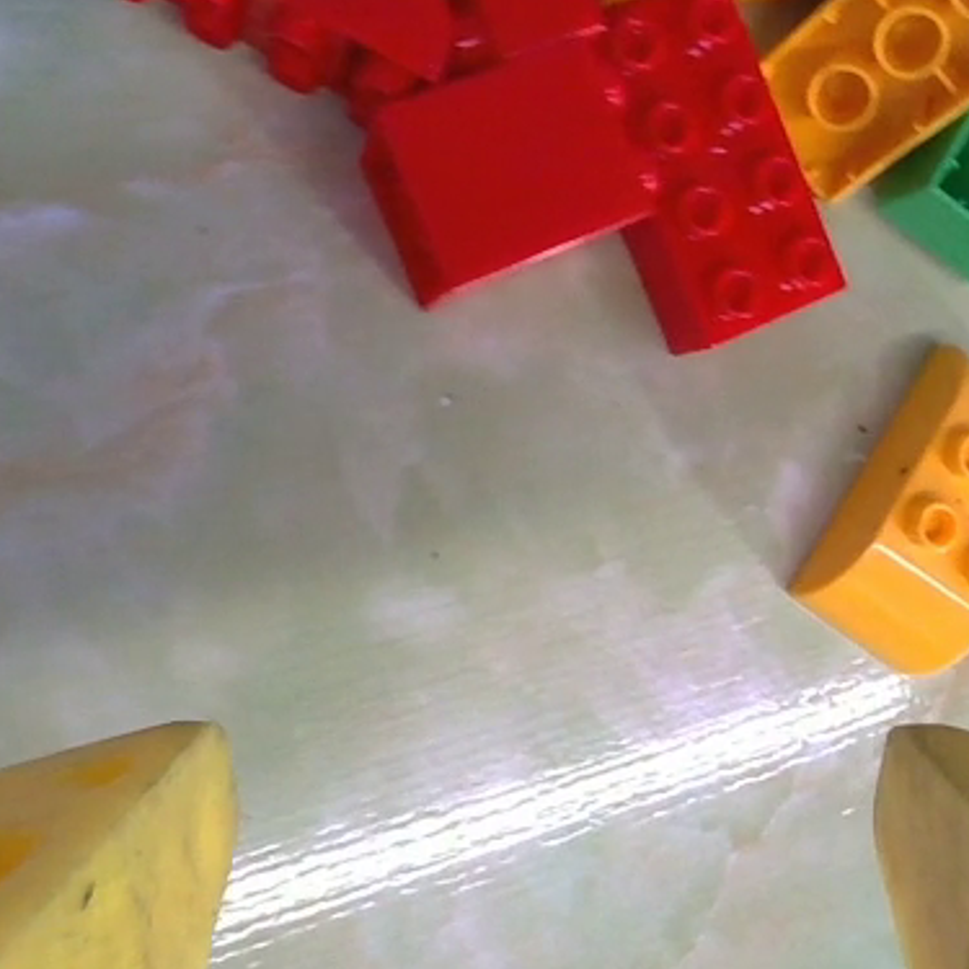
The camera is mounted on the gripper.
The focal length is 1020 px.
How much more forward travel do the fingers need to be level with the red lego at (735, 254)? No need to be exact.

Approx. 11 centimetres.

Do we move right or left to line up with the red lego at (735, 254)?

Hmm, right.

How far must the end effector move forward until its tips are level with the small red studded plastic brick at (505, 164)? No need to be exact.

9 centimetres ahead.

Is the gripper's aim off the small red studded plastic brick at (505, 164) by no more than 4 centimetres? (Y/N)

Y

